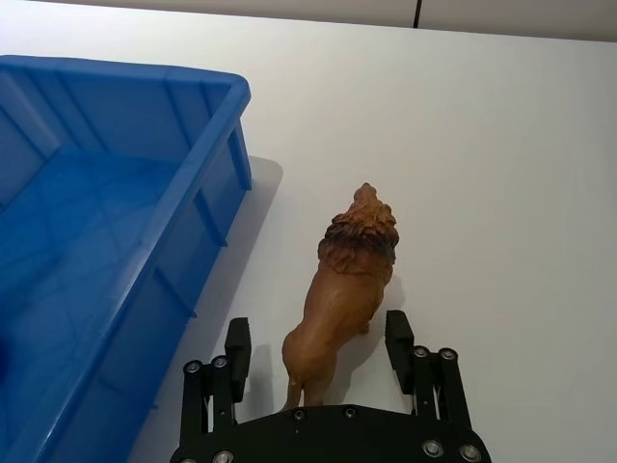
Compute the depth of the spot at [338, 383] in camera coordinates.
about 0.189m
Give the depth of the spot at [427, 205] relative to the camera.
about 0.252m
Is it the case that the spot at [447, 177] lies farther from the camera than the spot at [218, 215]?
yes
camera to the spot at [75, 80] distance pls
about 0.241m
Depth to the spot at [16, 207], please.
about 0.259m
